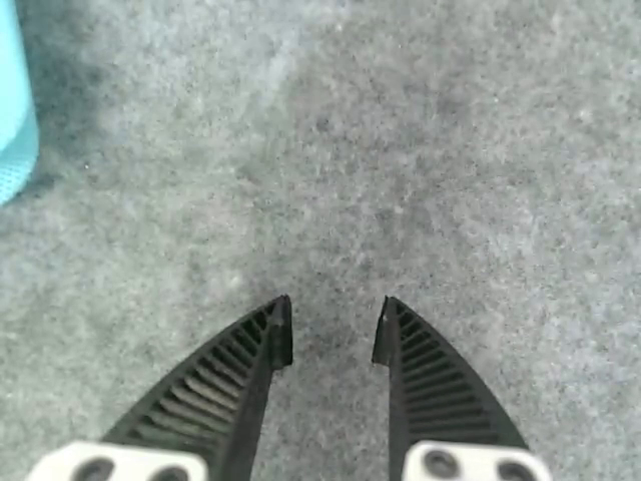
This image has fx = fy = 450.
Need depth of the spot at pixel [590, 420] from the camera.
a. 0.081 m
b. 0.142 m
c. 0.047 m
b.
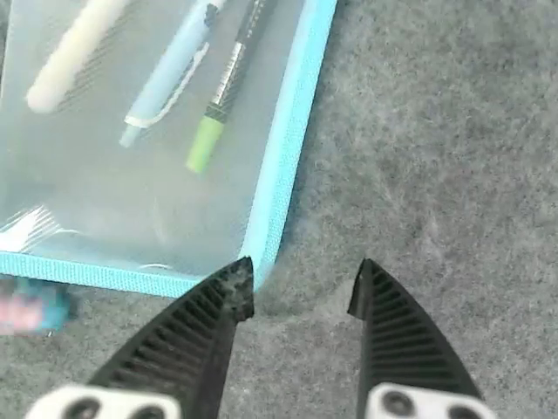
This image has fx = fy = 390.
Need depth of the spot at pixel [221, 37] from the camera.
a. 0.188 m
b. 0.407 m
a.
